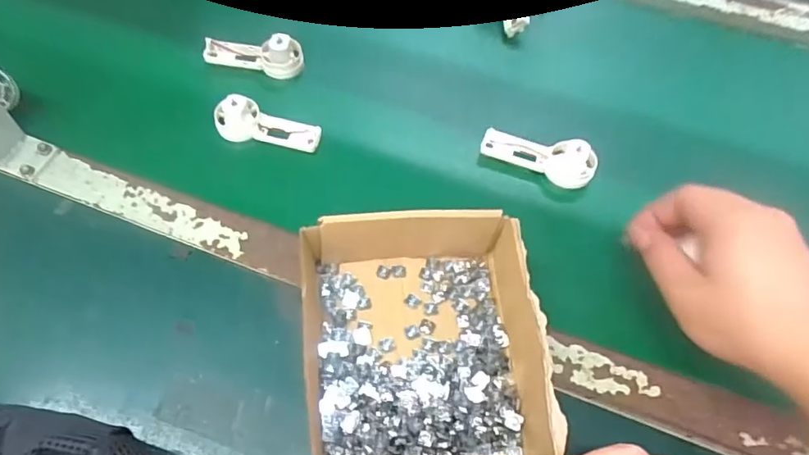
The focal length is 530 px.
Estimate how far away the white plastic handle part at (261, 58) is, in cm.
50.7
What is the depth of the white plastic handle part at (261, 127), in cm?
46.8
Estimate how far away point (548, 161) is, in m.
0.436
